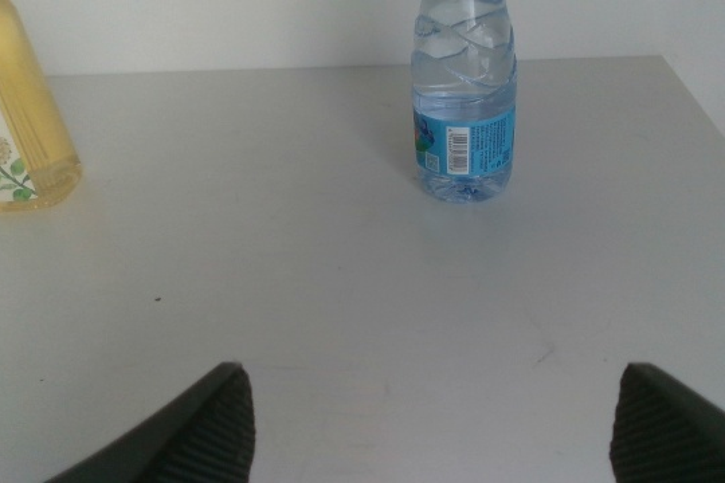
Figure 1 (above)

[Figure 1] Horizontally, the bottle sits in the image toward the left.
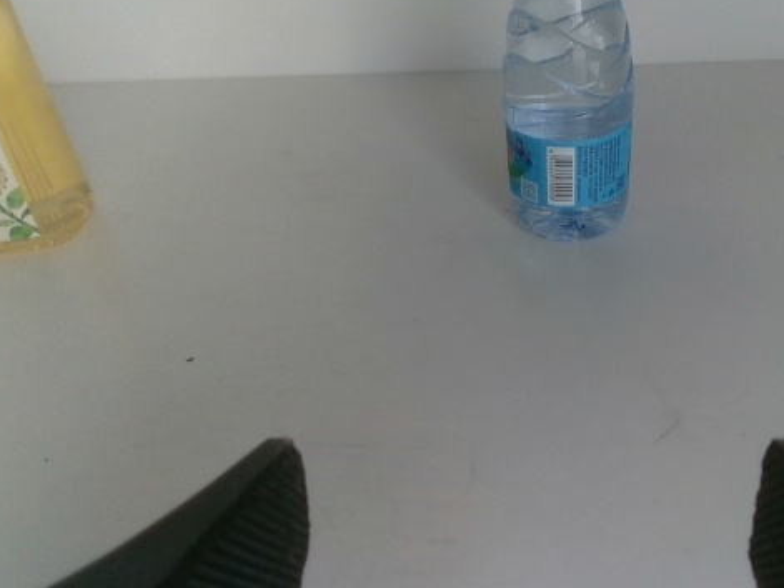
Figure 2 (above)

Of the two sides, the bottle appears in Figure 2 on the left.
